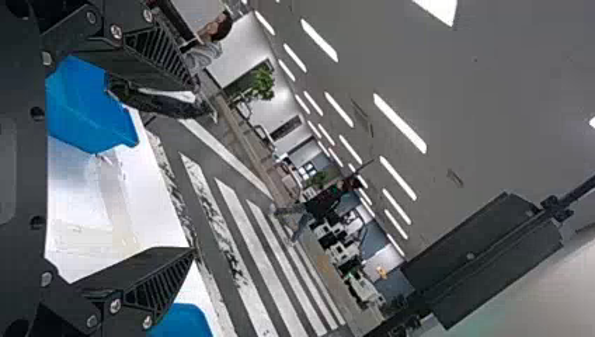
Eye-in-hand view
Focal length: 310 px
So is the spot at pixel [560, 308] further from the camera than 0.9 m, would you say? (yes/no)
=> Yes
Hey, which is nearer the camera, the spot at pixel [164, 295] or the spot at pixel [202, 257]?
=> The spot at pixel [164, 295] is the nearer one.
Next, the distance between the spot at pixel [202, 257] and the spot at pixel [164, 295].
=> 2.41 m
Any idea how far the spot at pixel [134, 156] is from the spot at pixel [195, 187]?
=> 2.62 m or so.
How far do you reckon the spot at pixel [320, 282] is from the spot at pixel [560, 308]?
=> The distance is about 4.76 m.
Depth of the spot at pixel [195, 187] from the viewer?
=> About 3.18 m from the camera.
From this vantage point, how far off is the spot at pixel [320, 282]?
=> It's roughly 6.19 m from the lens.
